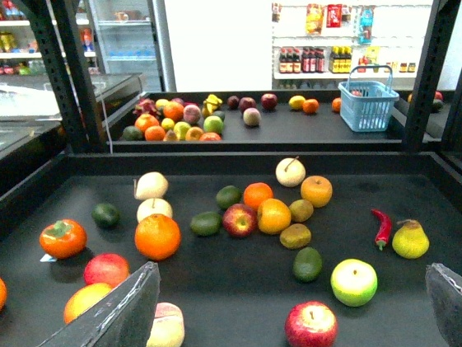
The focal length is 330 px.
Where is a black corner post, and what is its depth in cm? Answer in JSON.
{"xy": [443, 32], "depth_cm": 91.1}
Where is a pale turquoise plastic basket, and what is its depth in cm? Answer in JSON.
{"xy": [366, 113], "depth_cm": 143.3}
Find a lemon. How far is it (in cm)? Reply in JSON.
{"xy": [297, 100], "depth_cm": 179.7}
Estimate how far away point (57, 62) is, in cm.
89.5
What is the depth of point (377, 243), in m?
0.745
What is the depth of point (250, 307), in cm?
60.4
